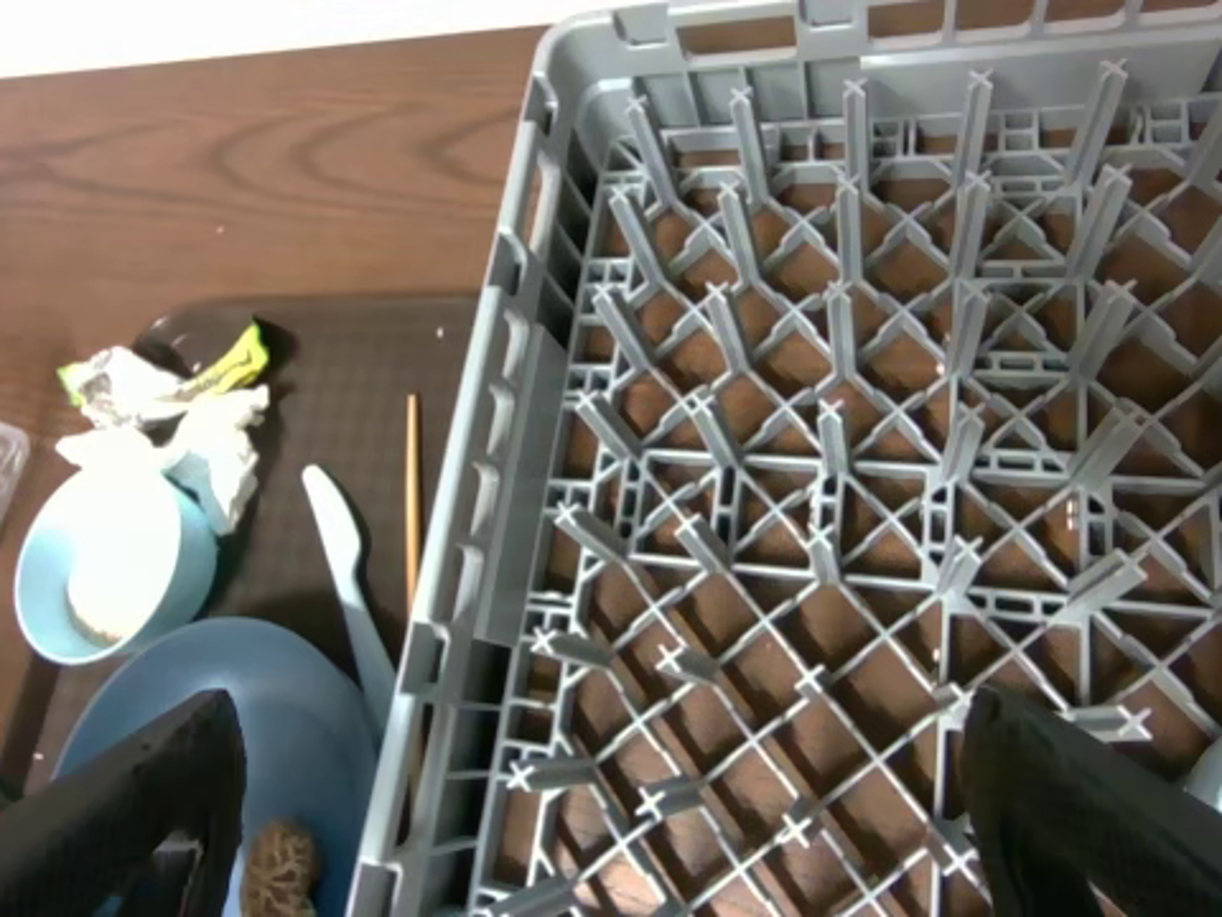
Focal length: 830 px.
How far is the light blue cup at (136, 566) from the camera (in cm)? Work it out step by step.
Real span ≈ 12.1 cm
Endpoints: (19, 566), (215, 566)
Span in the image = 215 − 19 = 196 px
Distance from the camera = focal length × real span / span in the image = 830 × 12.1 / 196 = 51.2 cm
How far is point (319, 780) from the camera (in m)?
0.436
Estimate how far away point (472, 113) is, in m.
0.567
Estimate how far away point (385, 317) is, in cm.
52.8
